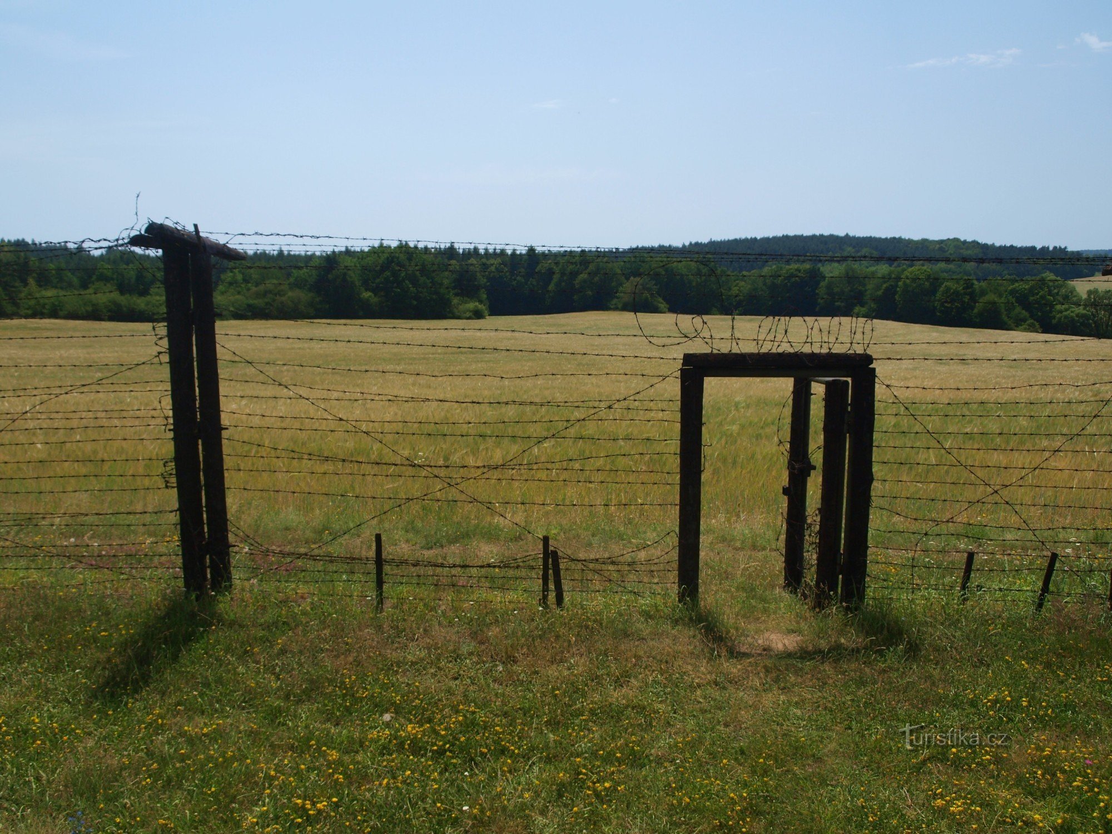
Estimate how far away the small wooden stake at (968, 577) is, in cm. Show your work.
Endpoints: (971, 551), (961, 603)
True size ~ 40.8 cm
Size in pixels = sqrt((971 - 961)**2 + (603 - 551)**2) = 53 px
Focal length ~ 740 px
Distance from the camera = focal length * true size / size in pixels = 740 * 40.8 / 53 = 569.7 cm
